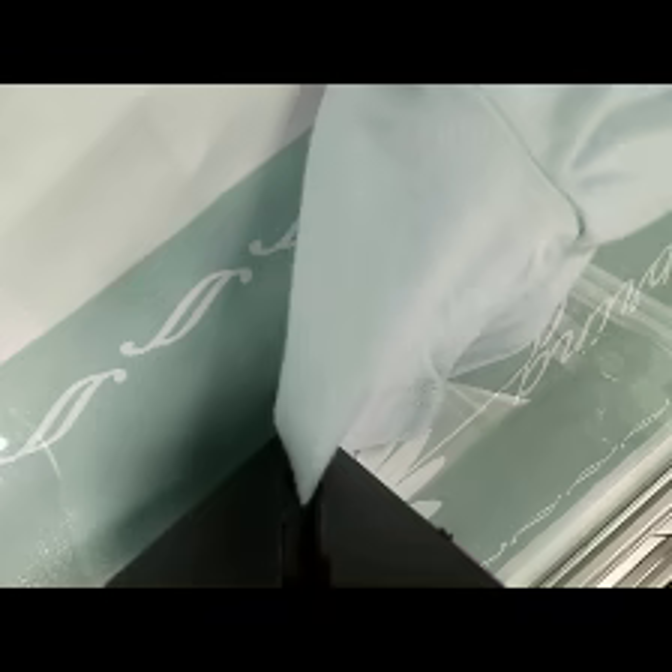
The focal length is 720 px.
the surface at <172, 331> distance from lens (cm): 15.6
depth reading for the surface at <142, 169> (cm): 13.3
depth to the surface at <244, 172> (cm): 14.5
